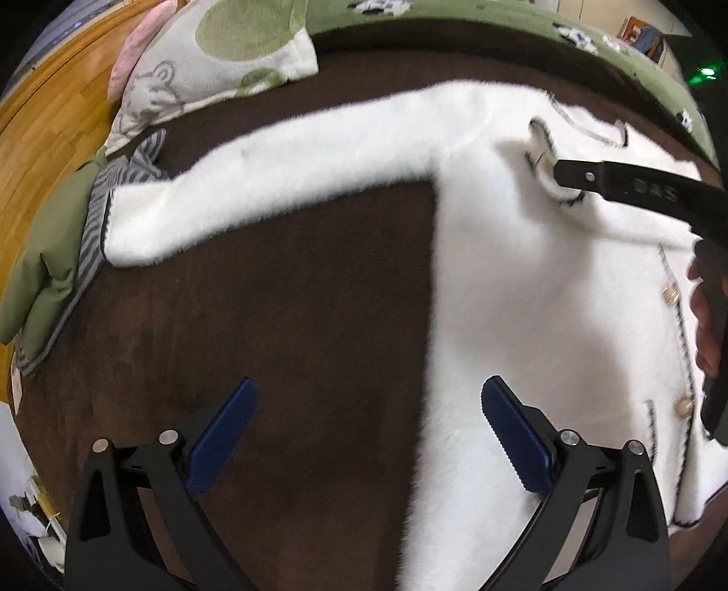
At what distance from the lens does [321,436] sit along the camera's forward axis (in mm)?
162

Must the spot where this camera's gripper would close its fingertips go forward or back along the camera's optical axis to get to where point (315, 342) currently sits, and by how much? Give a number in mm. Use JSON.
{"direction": "forward", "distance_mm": 58}

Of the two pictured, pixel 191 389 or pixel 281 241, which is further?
pixel 281 241

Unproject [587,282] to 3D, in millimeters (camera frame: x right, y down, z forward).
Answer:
(180, -13, 173)

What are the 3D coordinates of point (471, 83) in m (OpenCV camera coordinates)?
(0.146, -0.295, 0.277)

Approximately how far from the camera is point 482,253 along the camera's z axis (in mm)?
192

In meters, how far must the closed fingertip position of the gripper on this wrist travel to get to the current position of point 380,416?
0.05

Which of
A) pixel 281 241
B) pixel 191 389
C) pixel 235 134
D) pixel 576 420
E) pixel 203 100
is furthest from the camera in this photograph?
pixel 203 100

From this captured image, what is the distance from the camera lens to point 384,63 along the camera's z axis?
0.36 m

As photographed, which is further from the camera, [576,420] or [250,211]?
[250,211]

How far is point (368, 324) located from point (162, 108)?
0.68 meters

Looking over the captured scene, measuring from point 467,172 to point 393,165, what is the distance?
67mm

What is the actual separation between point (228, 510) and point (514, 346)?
0.777 feet

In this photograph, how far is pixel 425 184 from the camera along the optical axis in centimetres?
23.0

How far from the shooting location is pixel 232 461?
159mm

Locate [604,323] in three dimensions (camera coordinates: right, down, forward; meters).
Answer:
(0.188, 0.020, 0.159)

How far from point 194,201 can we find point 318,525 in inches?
12.89

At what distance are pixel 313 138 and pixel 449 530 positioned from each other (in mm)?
360

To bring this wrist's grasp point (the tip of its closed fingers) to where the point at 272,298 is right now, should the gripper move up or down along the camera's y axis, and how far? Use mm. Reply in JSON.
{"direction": "up", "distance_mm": 35}

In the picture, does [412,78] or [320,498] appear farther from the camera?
[412,78]

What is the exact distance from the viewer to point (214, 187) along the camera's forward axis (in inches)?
10.30

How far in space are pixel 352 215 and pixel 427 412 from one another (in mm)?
163

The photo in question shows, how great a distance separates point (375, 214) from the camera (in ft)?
0.73

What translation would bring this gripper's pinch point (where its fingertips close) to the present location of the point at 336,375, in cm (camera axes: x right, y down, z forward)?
(-1.9, 1.5, 4.7)

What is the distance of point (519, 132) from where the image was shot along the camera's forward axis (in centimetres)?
23.7

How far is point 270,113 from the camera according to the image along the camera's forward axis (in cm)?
33.3

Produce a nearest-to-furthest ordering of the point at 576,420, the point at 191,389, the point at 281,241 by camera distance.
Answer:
the point at 576,420 < the point at 191,389 < the point at 281,241
